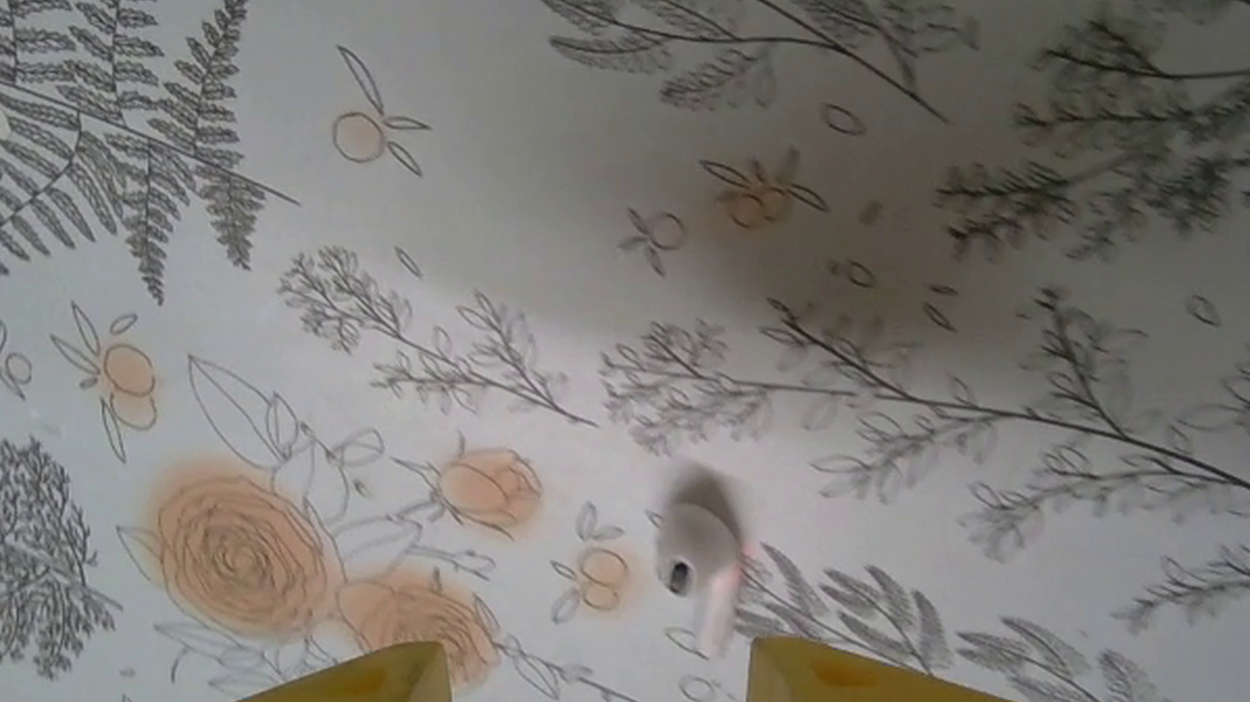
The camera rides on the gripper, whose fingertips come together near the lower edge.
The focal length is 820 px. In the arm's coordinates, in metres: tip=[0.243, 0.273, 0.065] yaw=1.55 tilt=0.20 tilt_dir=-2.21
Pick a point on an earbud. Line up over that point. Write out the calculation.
Earbud: at (698, 563)
Going straight down, the gripper lands at: (645, 470)
Error right in the picture ≈ 0.010 m
Error up in the picture ≈ -0.015 m
Picture right, in the arm's axes = (cos(yaw), sin(yaw)) = (cos(1.55), sin(1.55)) = (0.021, 1.000)
Picture up, in the arm's axes = (-sin(yaw), cos(yaw)) = (-1.000, 0.021)
Move = error right × picture right + error up × picture up = 0.010 × (0.021, 1.000) + (-0.015) × (-1.000, 0.021) = (0.015, 0.010) m
Target = tip + move = (0.243, 0.273) + (0.015, 0.010) = (0.258, 0.283) m
Length of the move = √(0.015² + 0.010²) = 0.018 m
Lined up before moving (within 0.02 m)? 0.018 < 0.02, so yes
